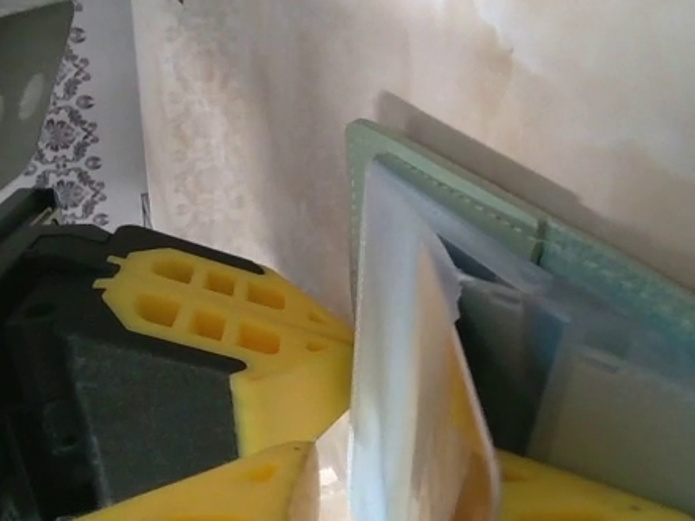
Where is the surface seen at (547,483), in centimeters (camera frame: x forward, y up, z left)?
(7.5, -2.7, -2.4)

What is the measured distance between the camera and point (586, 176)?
8.1cm

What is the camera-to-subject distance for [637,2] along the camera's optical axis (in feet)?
0.227

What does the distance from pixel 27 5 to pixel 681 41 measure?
10.9 centimetres

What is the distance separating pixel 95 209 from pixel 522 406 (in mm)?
599

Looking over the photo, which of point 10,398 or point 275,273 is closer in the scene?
point 10,398

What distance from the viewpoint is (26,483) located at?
0.143 meters

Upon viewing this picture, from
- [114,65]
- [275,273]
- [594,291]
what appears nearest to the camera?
[594,291]

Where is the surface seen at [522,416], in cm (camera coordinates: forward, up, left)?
(8.9, -2.2, -2.5)

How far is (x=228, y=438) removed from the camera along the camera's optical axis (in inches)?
5.37

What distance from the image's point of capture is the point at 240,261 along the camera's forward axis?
172mm

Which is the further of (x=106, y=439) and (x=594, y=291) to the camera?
(x=106, y=439)

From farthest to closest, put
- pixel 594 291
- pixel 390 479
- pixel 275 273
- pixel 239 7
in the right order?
pixel 239 7, pixel 275 273, pixel 390 479, pixel 594 291

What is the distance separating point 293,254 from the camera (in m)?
0.205

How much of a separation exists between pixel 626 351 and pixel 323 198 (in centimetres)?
11.0

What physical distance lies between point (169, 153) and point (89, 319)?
309 millimetres

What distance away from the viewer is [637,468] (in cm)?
7.4

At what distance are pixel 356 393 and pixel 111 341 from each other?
5.3 cm

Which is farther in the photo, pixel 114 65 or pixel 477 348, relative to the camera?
pixel 114 65

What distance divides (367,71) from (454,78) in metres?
0.034

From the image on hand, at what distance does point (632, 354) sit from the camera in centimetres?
7.2

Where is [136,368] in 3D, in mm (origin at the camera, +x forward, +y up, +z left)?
(128, -22, 42)

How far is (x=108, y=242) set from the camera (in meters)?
0.160
